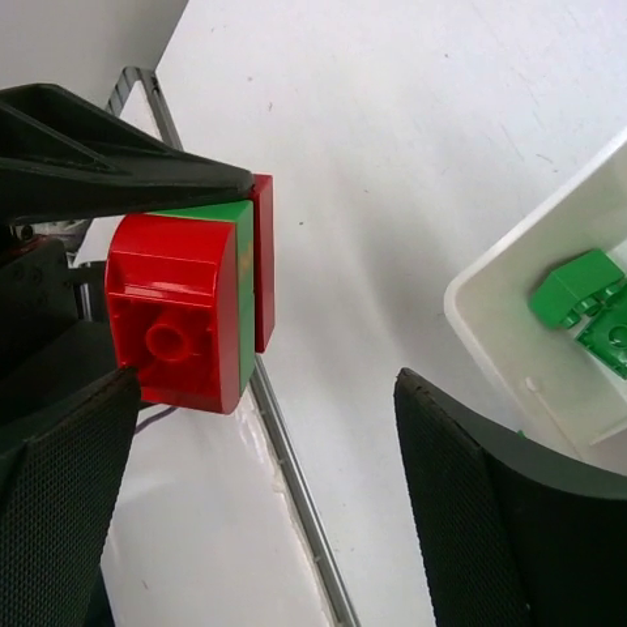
the metal rail at (301, 497) or the white tray at (497, 328) nearest fingertips = The white tray.
